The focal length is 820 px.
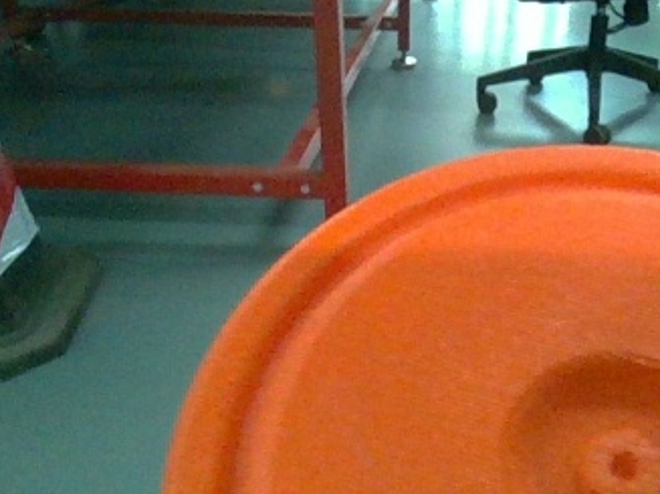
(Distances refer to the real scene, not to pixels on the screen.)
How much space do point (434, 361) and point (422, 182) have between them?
17 mm

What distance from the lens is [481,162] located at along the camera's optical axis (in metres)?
0.078

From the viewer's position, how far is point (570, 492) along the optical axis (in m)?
0.070

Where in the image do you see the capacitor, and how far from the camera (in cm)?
(624,464), 6.9 cm

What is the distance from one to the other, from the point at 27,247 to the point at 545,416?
52.28 inches

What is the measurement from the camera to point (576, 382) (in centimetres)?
7.5

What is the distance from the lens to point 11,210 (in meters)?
1.285

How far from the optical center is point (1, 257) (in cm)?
123.5

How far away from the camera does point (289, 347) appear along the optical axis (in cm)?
7.8

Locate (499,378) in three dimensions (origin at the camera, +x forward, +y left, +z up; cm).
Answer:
(7.6, -1.6, -1.3)

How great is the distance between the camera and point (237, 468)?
7.6cm

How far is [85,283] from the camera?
1.352m

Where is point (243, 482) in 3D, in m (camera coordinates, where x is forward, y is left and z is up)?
(0.075, 0.008, -0.022)

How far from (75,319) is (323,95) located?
1.683 feet
